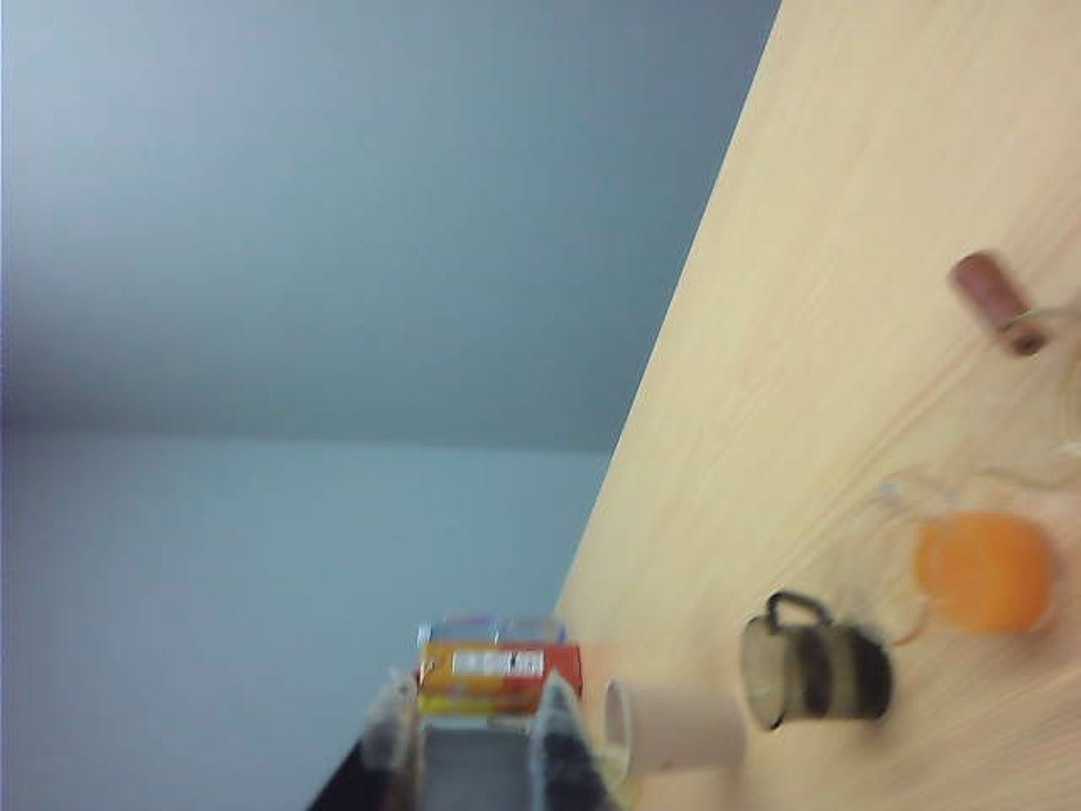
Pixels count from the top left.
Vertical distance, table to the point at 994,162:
0.0cm
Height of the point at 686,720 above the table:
4.4cm
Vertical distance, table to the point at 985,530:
2.6cm
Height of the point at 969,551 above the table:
3.1cm
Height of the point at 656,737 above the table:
6.9cm
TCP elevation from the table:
23.8cm
